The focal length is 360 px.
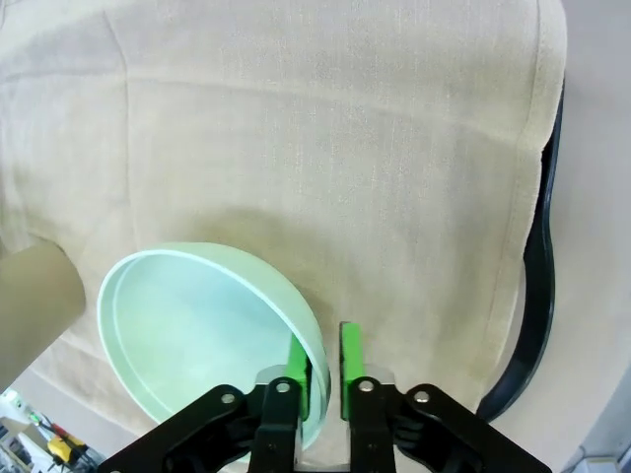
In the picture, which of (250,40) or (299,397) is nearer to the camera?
(299,397)

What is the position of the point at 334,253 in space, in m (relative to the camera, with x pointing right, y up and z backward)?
(0.006, -0.004, -0.159)

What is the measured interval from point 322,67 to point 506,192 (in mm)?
87

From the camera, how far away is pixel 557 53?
0.312 feet

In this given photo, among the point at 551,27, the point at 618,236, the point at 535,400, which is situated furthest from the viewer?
the point at 535,400

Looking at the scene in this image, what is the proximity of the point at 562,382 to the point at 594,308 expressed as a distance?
1.95 inches

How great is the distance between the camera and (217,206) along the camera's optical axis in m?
0.166

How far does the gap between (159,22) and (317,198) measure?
0.375ft

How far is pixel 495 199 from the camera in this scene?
0.129 m

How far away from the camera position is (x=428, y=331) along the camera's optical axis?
161mm

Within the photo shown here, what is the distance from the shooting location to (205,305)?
0.538 feet

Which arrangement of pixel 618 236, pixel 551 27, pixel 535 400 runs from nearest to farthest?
pixel 551 27, pixel 618 236, pixel 535 400

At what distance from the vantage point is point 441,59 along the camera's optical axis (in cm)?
11.5

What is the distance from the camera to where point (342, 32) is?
120 mm

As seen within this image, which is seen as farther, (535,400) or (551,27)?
(535,400)

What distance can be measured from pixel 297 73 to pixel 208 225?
8.4 centimetres

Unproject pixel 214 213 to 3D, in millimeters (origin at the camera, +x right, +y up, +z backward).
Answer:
(-51, 15, -168)

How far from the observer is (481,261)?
0.140 m

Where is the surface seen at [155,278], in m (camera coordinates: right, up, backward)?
(-0.076, -0.015, -0.153)

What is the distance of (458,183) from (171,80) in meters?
0.136

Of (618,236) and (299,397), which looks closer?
(299,397)

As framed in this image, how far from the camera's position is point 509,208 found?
0.416 ft
